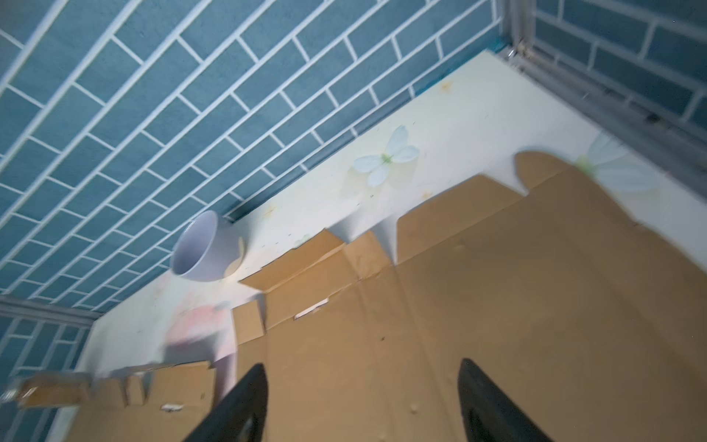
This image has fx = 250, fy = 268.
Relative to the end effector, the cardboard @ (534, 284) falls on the right.
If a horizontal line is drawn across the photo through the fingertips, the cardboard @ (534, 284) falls above it.
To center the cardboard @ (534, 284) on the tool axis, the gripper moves 163 mm right and 57 mm down.
